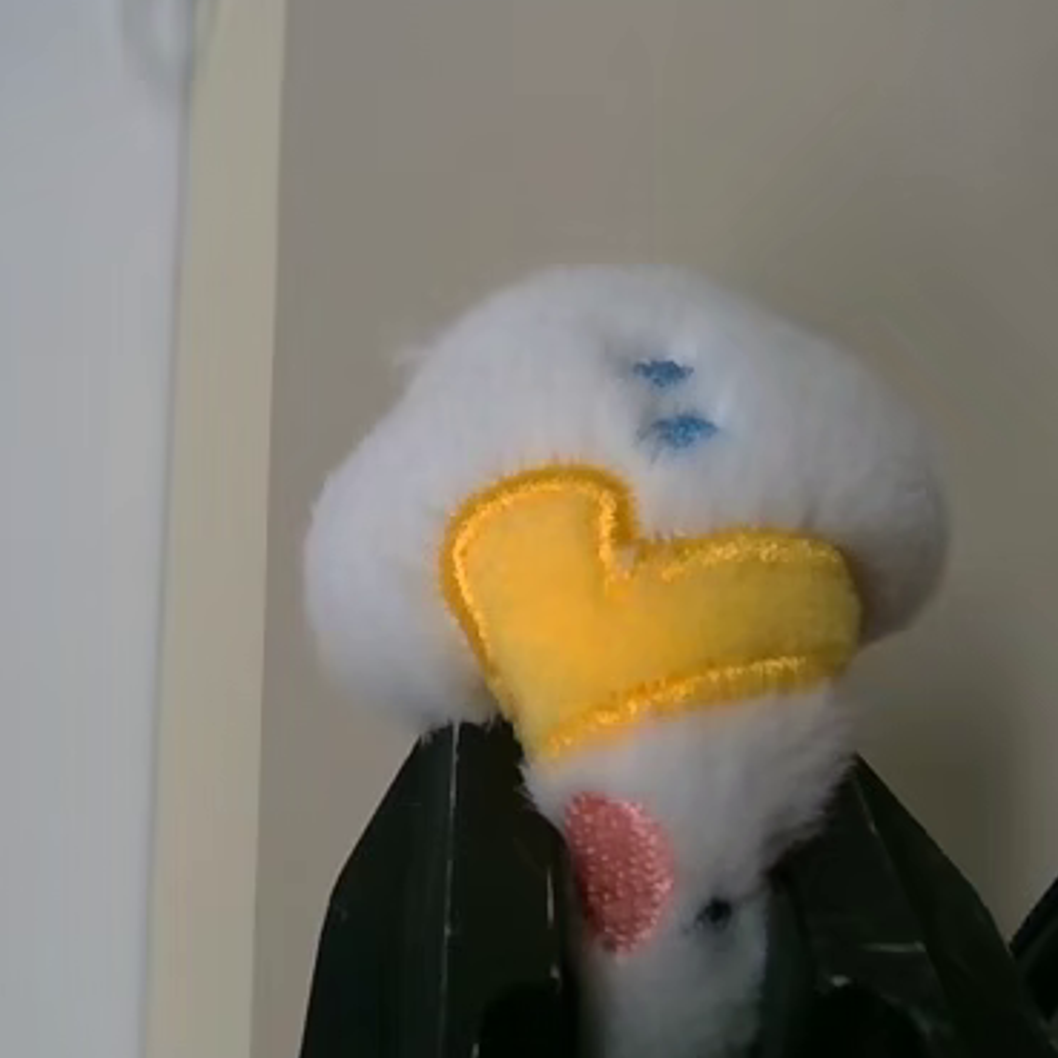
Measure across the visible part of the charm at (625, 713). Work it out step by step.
True size ≈ 3.7 cm
Edge pixels: (312, 599), (829, 788)
Size in pixels = √((829 − 312)² + (788 − 599)²) = 550 px
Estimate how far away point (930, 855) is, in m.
0.07
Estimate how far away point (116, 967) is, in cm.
63.6
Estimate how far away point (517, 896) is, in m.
0.06
